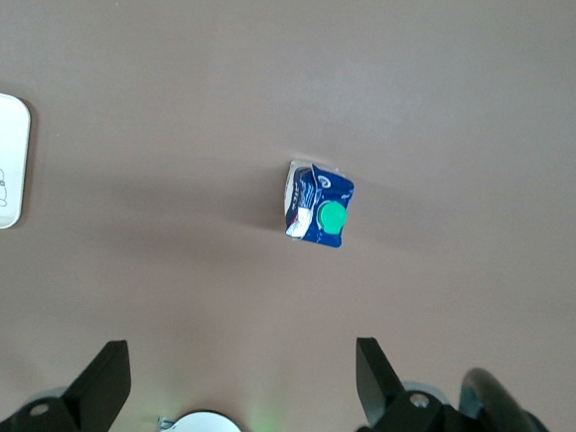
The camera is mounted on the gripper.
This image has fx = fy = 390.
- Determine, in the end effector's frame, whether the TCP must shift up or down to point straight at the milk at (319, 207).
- up
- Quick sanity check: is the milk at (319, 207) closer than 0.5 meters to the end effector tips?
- yes
